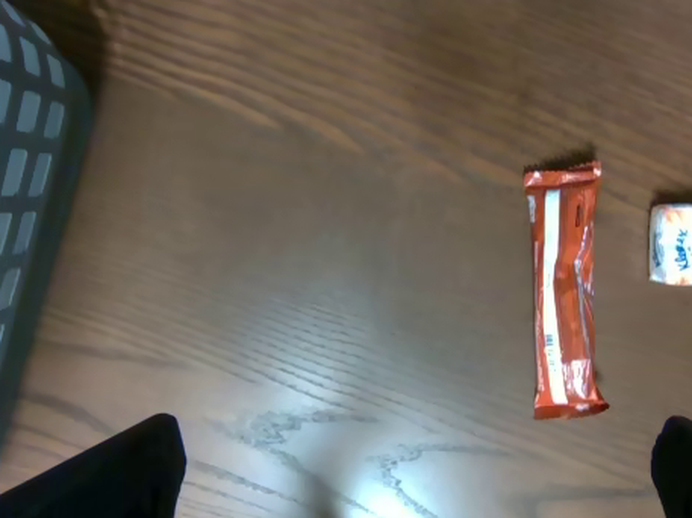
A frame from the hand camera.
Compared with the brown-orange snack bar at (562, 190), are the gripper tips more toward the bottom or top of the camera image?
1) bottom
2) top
1)

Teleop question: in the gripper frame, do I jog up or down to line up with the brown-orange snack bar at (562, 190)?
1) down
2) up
1)

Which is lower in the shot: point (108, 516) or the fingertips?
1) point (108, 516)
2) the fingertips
1)

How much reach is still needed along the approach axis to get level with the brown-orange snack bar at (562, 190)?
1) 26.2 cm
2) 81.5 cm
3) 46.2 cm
1)

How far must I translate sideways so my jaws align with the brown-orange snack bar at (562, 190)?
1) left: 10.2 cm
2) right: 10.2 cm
2)

